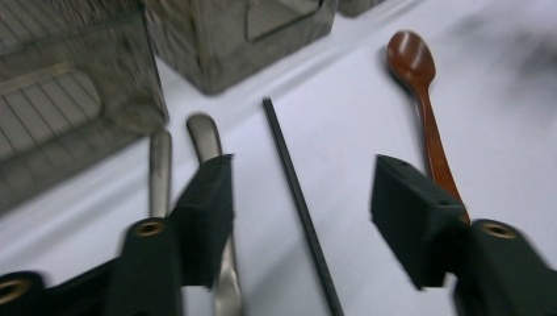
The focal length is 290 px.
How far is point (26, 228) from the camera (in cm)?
14.2
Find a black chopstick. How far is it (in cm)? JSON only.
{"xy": [298, 198], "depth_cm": 16.6}
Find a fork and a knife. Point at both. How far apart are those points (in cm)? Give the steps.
Fork: pixel (159, 173), depth: about 16.5 cm
Knife: pixel (205, 136), depth: about 18.2 cm
Offset in the image plane: about 3.2 cm
Depth offset = 18.2 - 16.5 = 1.7 cm
Total distance = sqrt(offset in the image plane^2 + depth offset^2) = sqrt(3.2^2 + 1.7^2) = 3.6 cm
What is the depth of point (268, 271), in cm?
14.1
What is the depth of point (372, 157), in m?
0.19
